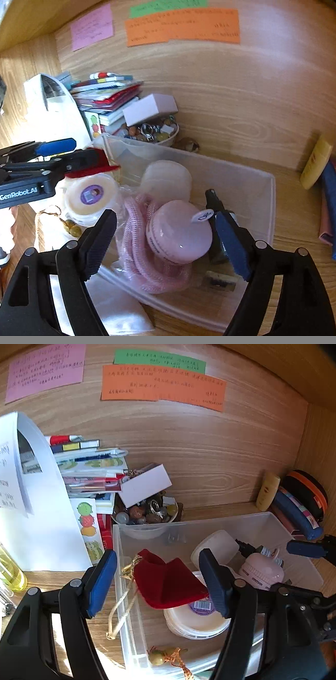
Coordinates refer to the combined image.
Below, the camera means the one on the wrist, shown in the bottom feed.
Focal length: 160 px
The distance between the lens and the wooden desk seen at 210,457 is 0.284 m.
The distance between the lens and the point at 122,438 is 0.229 m.
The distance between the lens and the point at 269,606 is 0.060 m.
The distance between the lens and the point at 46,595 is 0.059 m.
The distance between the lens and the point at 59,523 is 0.144 m.
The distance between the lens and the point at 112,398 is 0.181 m.
